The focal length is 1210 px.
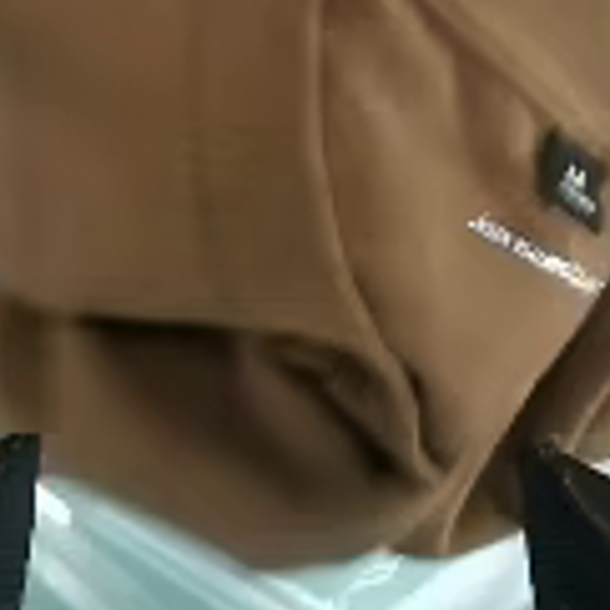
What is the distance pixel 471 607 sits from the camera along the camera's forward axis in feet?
1.441

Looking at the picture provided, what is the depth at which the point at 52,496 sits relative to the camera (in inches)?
11.80

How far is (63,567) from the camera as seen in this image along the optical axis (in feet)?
1.008

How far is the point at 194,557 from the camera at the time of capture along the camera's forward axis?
337mm

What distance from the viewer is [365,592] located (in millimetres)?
395
